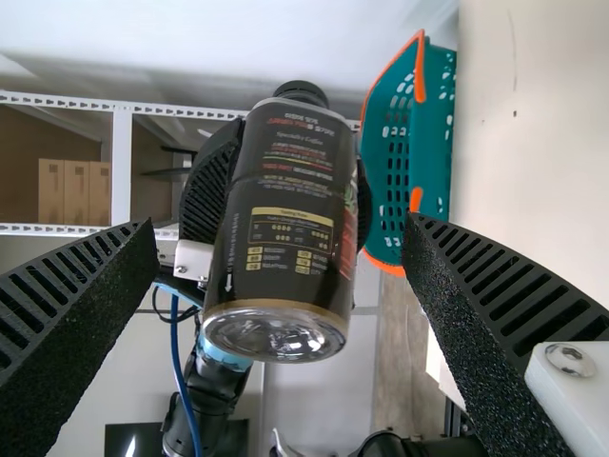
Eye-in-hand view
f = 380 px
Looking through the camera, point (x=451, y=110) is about 0.55 m away.
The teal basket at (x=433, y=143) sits 0.55 m from the camera.
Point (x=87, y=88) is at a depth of 1.25 m.
